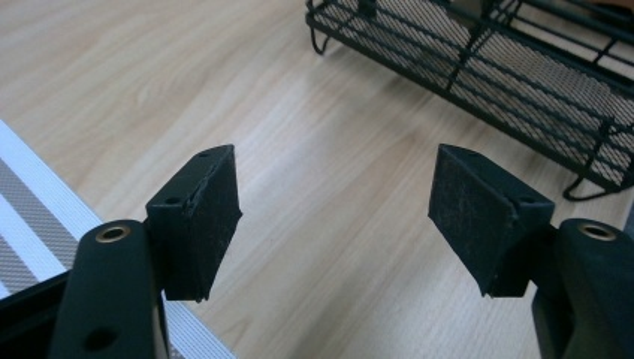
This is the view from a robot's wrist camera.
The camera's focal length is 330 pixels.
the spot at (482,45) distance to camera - 0.24 m
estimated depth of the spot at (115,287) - 0.06 m
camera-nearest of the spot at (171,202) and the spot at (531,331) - The spot at (171,202)
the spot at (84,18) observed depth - 0.26 m
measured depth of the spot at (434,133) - 0.20 m
